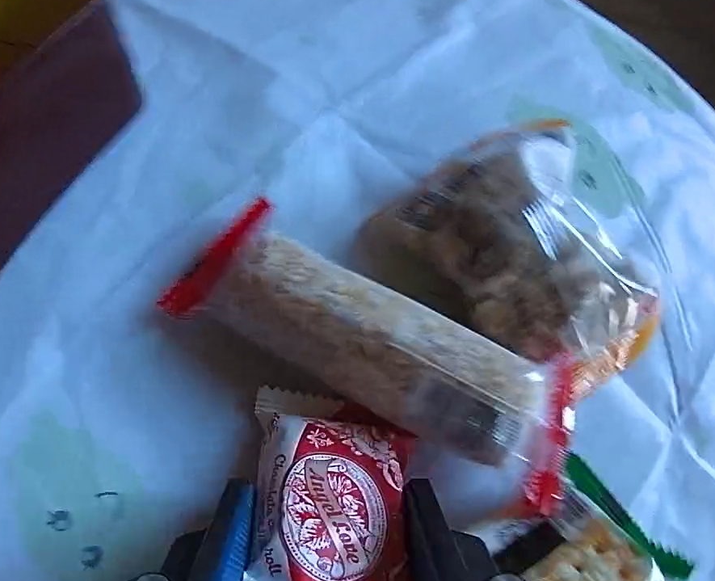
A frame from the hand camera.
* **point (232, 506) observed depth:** 99 millimeters
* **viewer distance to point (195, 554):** 82 millimeters
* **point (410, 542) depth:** 98 millimeters
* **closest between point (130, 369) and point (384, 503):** point (384, 503)
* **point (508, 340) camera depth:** 136 millimeters
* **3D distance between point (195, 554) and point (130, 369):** 75 millimeters
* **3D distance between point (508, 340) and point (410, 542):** 64 millimeters
